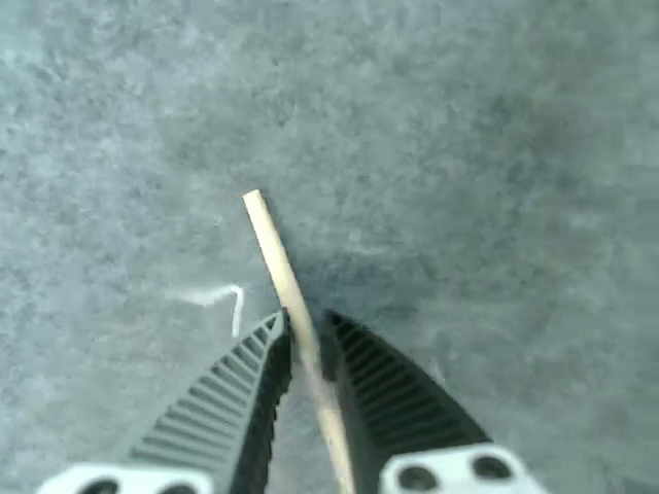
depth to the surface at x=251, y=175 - 0.12 m
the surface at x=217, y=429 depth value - 0.08 m
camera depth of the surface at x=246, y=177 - 0.12 m
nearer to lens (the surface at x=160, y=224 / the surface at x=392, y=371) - the surface at x=392, y=371
